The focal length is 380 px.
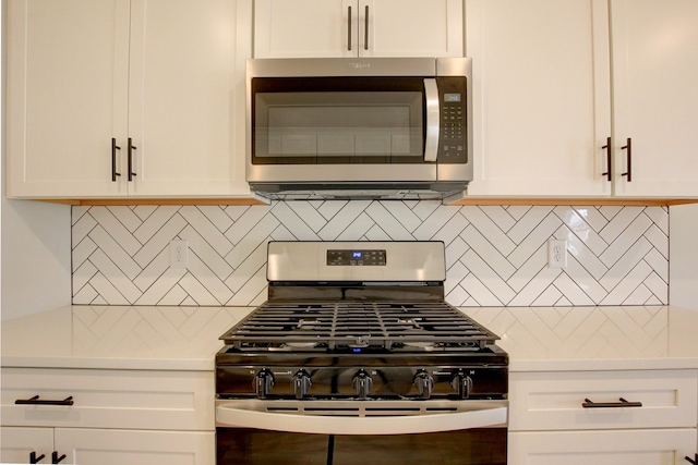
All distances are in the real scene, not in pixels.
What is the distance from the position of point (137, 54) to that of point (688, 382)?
1966 millimetres

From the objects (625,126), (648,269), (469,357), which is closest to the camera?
(469,357)

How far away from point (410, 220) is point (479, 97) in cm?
56

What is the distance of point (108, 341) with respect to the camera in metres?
1.16

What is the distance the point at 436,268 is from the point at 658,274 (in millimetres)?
962

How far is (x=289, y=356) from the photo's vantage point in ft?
3.29

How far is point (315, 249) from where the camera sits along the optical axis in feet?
5.17

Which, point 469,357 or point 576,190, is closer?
point 469,357

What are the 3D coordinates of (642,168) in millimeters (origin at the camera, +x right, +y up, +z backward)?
(1011, 221, -1312)

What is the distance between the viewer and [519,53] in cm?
131

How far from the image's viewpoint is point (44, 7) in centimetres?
135

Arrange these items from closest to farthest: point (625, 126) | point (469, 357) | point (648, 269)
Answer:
point (469, 357) → point (625, 126) → point (648, 269)

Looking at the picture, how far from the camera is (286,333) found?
42.4 inches

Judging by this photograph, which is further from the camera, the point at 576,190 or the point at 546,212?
the point at 546,212

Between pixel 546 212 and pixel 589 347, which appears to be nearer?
pixel 589 347

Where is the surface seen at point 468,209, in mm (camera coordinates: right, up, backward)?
(513, 98, -1637)

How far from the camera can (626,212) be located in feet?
5.34

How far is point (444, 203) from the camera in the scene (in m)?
1.62

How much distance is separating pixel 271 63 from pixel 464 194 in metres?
0.80

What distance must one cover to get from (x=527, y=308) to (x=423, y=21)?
1.19 m

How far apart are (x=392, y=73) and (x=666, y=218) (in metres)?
1.36

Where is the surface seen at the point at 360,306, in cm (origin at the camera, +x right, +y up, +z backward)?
(4, -29, -147)

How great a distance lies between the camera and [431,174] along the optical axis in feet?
4.14
